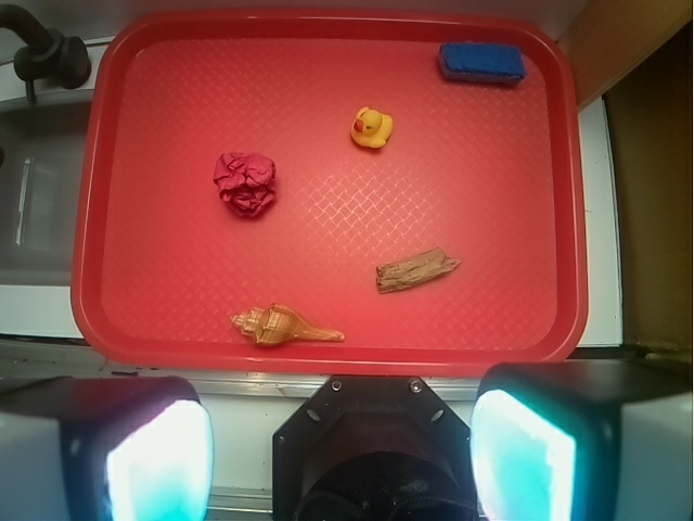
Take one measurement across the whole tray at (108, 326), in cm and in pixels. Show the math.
Physical size ≈ 42.5 cm
Edges: (81, 184), (581, 201)
Size in the image = √((581 - 81)² + (201 - 184)²) = 500 px
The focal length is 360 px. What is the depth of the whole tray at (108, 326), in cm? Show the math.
Depth = focal length × physical size / size in the image = 360 × 42.5 / 500 = 30.6 cm
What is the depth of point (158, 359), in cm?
28.1
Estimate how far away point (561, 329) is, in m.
0.286
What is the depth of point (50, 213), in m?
0.318
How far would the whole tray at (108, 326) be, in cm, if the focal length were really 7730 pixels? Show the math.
Depth = focal length × physical size / size in the image = 7730 × 42.5 / 500 = 657.0 cm
